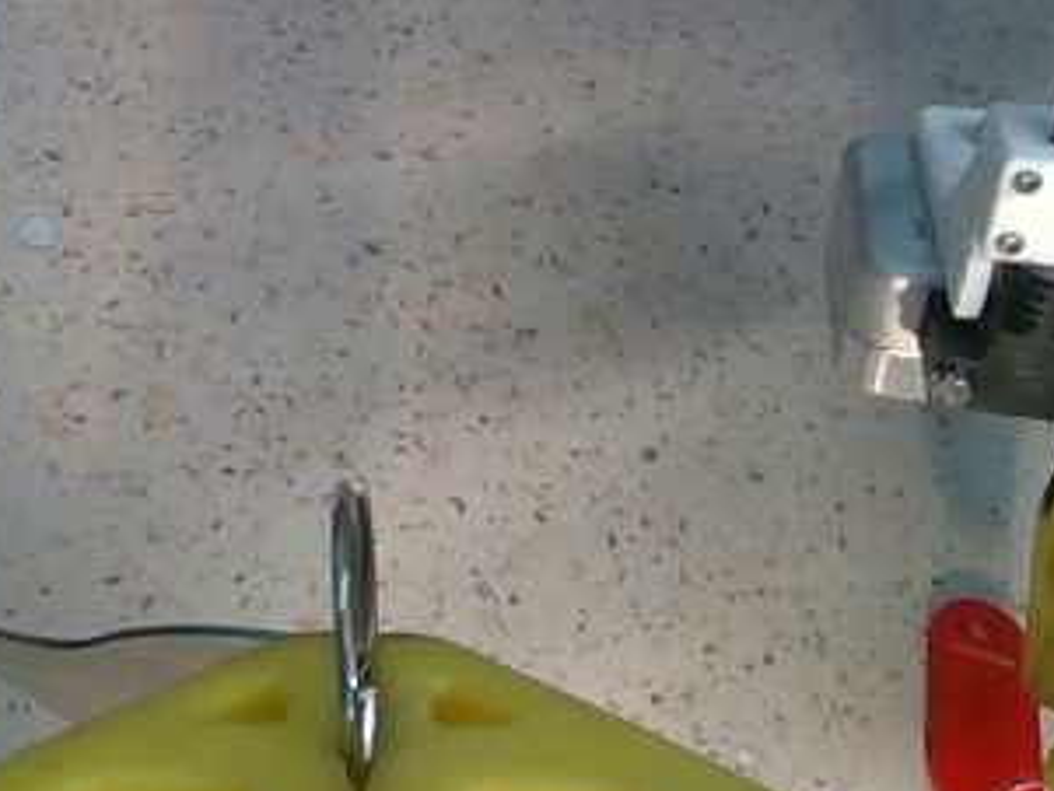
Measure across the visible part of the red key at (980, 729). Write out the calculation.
True size: about 2.1 cm
Endpoints: (926, 729), (1038, 729)
Size in the image = 1038 - 926 = 112 px
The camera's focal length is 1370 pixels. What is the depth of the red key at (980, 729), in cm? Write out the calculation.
Distance from the camera = focal length * true size / size in the image = 1370 * 2.1 / 112 = 25.7 cm
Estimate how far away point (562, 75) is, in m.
0.35
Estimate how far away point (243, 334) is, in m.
0.28
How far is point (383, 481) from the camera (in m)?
0.27
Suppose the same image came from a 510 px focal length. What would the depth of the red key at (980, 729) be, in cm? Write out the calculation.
Distance from the camera = focal length * true size / size in the image = 510 * 2.1 / 112 = 9.6 cm
